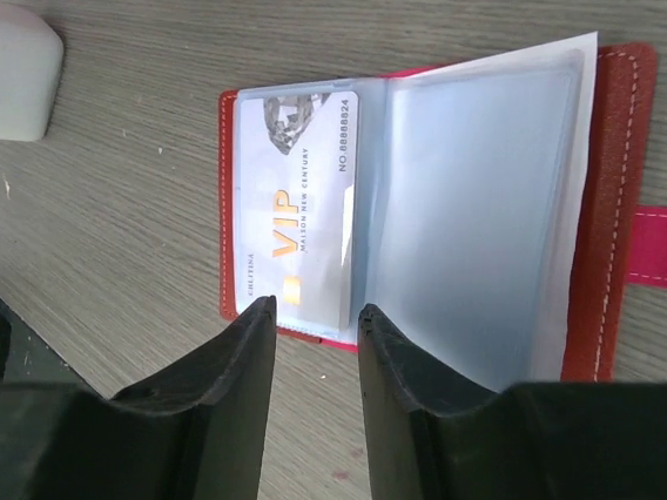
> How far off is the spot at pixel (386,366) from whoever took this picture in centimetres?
9.1
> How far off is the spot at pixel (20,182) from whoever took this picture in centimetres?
33.6
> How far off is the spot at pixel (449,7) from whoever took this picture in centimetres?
14.8
